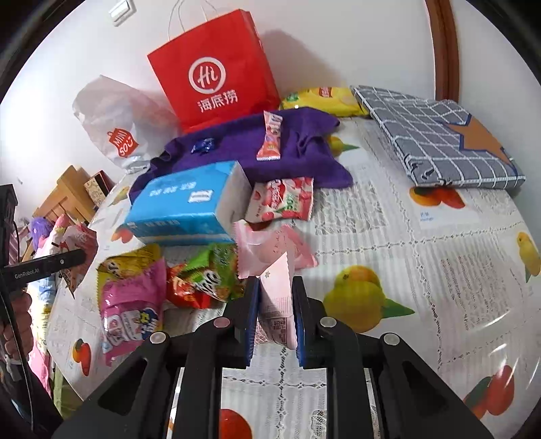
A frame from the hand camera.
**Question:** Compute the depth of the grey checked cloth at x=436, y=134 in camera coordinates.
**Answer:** About 0.24 m

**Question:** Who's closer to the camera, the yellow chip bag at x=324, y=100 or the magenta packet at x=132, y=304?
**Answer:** The magenta packet

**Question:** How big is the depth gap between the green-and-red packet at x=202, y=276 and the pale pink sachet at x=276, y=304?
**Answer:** About 0.05 m

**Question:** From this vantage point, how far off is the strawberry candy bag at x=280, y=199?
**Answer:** About 0.22 m

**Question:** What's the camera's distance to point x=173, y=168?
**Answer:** About 0.40 m

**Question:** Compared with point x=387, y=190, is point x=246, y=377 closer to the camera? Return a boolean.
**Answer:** True

